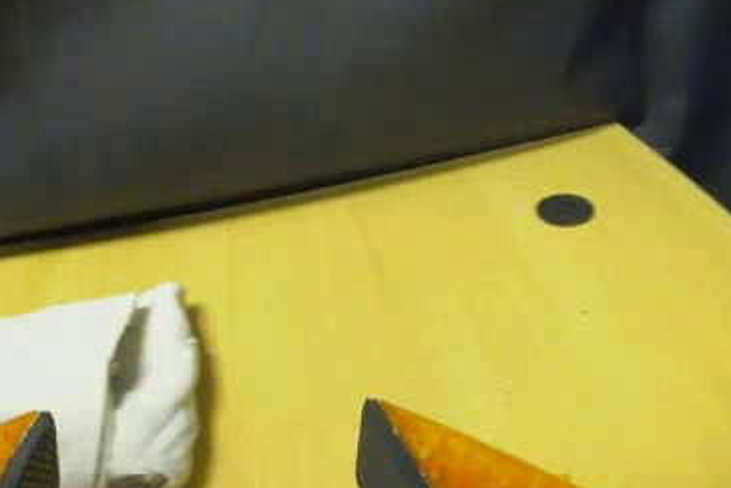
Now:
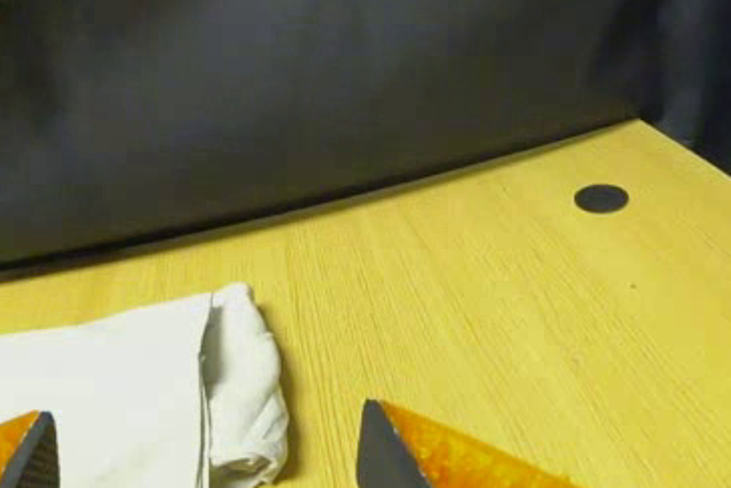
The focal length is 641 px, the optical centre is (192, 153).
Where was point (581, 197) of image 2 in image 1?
[544, 207]
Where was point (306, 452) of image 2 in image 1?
[213, 466]
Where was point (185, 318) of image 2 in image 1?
[111, 317]
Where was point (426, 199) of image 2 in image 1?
[380, 199]
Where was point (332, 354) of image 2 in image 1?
[261, 361]
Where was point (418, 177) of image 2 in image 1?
[376, 174]
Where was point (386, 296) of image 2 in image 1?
[323, 303]
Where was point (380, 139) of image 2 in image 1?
[334, 134]
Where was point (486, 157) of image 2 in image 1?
[449, 156]
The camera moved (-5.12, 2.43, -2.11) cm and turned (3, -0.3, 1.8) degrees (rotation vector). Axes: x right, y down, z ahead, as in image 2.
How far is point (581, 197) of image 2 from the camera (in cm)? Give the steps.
Match in image 1: (544, 207)
Lens distortion: too large to triangulate
Depth by eye ≈ 54.7 cm
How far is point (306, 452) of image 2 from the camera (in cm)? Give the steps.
Match in image 1: (213, 466)
Lens distortion: too large to triangulate
Depth by eye ≈ 38.5 cm
